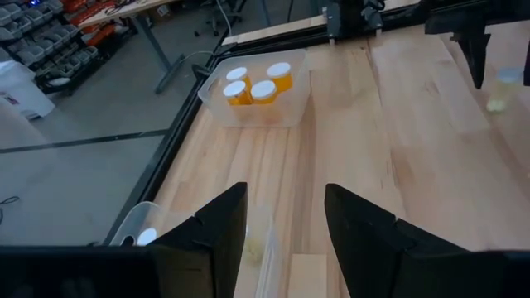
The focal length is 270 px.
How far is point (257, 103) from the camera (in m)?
0.481
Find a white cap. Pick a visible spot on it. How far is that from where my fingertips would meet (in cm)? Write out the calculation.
Where the fingertips would meet: pixel (291, 198), depth ~ 11.0 cm
White cap: pixel (280, 69), depth ~ 50.1 cm
Forward = object depth - fingertip depth = 50.1 - 11.0 = 39.1 cm
Right of the fingertips ~ 1.5 cm
Down from the fingertips ~ -17.3 cm
Straight-line distance = sqrt(forward**2 + right**2 + down**2) = sqrt(39.1**2 + 1.5**2 + (-17.3)**2) = 42.8 cm
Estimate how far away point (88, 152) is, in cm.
235.3
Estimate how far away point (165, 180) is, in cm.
48.5
